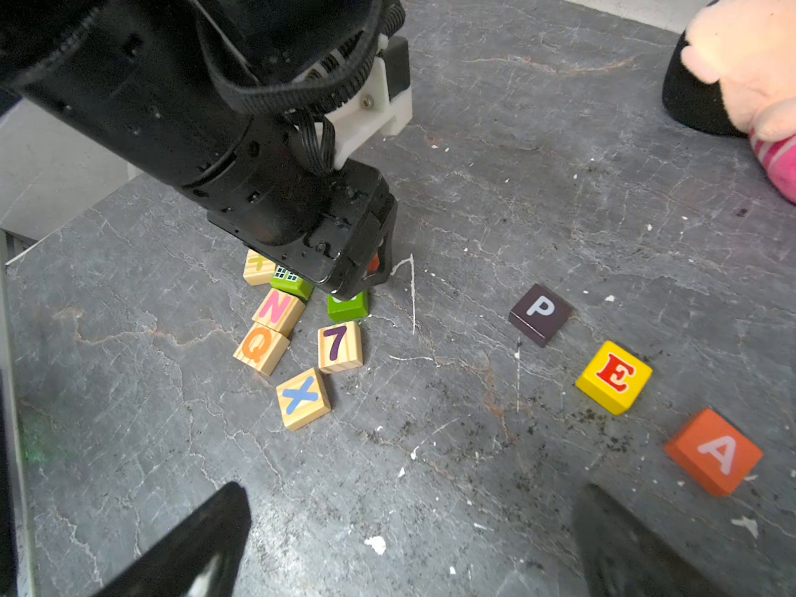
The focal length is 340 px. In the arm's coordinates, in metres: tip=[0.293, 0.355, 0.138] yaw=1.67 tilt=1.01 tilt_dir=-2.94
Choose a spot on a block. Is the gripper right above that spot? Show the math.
Block: pixel (708, 448)
Spot straight below the gripper: (450, 511)
Error right in the picture ≈ 0.141 m
Error up in the picture ≈ 0.028 m
Picture right, in the arm's axes = (cos(yaw), sin(yaw)) = (cos(1.67), sin(1.67)) = (-0.099, 0.995)
Picture up, in the arm's axes = (-sin(yaw), cos(yaw)) = (-0.995, -0.099)
Move = error right * picture right + error up * picture up = 0.141 * (-0.099, 0.995) + 0.028 * (-0.995, -0.099) = (-0.042, 0.138) m
Goal = tip + move = (0.293, 0.355) + (-0.042, 0.138) = (0.251, 0.493) m
Distance to move = sqrt((-0.042)^2 + 0.138^2) = 0.144 m
Lined up (within 0.02 m)? 0.144 >= 0.02, so no
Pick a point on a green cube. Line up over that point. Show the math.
Green cube: pixel (338, 312)
Spot straight below the gripper: (450, 511)
Error right in the picture ≈ -0.080 m
Error up in the picture ≈ 0.123 m
Picture right, in the arm's axes = (cos(yaw), sin(yaw)) = (cos(1.67), sin(1.67)) = (-0.099, 0.995)
Picture up, in the arm's axes = (-sin(yaw), cos(yaw)) = (-0.995, -0.099)
Move = error right * picture right + error up * picture up = -0.080 * (-0.099, 0.995) + 0.123 * (-0.995, -0.099) = (-0.114, -0.092) m
Goal = tip + move = (0.293, 0.355) + (-0.114, -0.092) = (0.179, 0.263) m
Distance to move = sqrt((-0.114)^2 + (-0.092)^2) = 0.146 m
Lined up before moving (within 0.02 m)? 0.146 >= 0.02, so no
